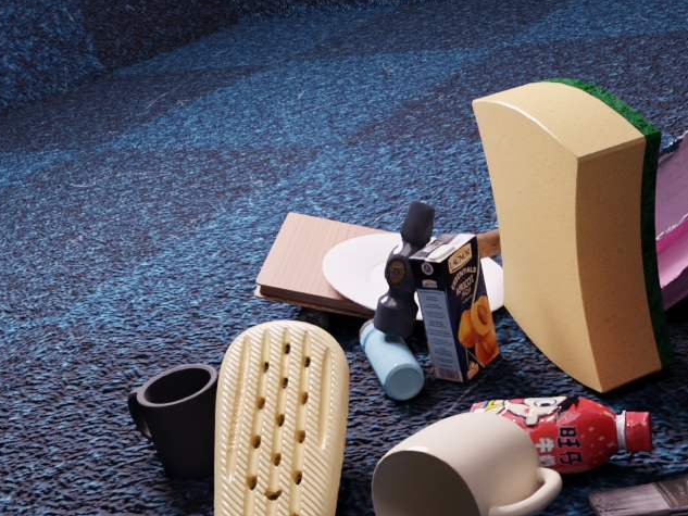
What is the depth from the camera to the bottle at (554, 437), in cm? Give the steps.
Opposite edges: (471, 411), (648, 412)
True size parallel to the image plane ≈ 13.7 cm
Size in the image = sqrt((648 - 471)^2 + (412 - 411)^2) = 177 px
Focal length ≈ 1000 px
Depth = focal length * true size / size in the image = 1000 * 13.7 / 177 = 77.4 cm
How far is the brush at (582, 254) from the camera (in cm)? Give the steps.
Opposite edges: (558, 80), (610, 391)
True size parallel to the image plane ≈ 28.2 cm
Size in the image = sqrt((610 - 558)^2 + (391 - 80)^2) = 315 px
Depth = focal length * true size / size in the image = 1000 * 28.2 / 315 = 89.5 cm
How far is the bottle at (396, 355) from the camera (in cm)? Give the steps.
Opposite edges: (370, 319), (412, 398)
True size parallel to the image plane ≈ 8.7 cm
Size in the image = sqrt((412 - 370)^2 + (398 - 319)^2) = 89 px
Depth = focal length * true size / size in the image = 1000 * 8.7 / 89 = 97.8 cm
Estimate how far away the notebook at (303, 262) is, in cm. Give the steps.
Opposite edges: (254, 290), (373, 313)
True size parallel to the image plane ≈ 13.9 cm
Size in the image = sqrt((373 - 254)^2 + (313 - 290)^2) = 121 px
Depth = focal length * true size / size in the image = 1000 * 13.9 / 121 = 114.9 cm
